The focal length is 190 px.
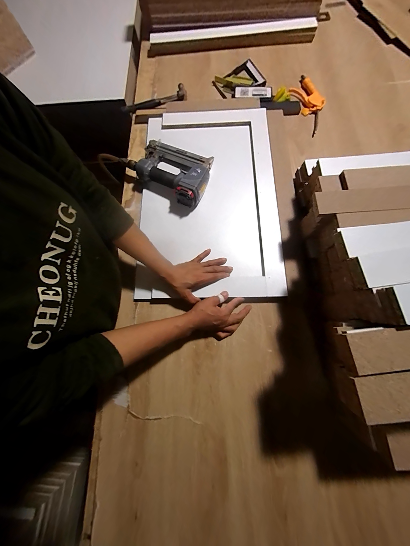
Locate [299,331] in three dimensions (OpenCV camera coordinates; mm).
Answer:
(220, 137, 447)

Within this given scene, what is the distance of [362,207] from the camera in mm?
377

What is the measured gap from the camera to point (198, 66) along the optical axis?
0.708m

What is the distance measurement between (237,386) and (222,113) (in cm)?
80.3

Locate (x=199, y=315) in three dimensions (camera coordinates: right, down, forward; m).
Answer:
(-0.012, 0.092, 0.413)

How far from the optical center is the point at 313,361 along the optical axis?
41.9 cm

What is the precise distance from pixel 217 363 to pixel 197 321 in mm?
124

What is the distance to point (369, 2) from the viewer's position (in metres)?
0.735

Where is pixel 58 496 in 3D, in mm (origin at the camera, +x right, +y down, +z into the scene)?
(-458, 699, 600)

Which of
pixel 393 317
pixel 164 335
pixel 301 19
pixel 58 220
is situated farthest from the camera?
pixel 301 19

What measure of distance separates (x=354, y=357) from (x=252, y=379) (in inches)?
9.86

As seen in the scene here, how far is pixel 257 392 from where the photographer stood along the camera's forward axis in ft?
1.424

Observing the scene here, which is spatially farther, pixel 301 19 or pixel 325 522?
pixel 301 19

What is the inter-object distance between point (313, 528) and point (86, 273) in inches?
25.40

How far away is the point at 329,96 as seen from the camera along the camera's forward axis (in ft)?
2.056

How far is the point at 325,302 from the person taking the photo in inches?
16.37

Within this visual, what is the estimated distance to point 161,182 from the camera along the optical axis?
537mm

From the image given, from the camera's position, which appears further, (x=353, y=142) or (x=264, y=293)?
(x=353, y=142)

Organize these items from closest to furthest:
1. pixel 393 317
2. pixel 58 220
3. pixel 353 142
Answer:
1. pixel 58 220
2. pixel 393 317
3. pixel 353 142

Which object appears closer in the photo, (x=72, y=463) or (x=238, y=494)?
(x=238, y=494)

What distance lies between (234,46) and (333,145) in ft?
1.811

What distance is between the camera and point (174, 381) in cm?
44.7

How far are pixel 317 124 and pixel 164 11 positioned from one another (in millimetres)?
702
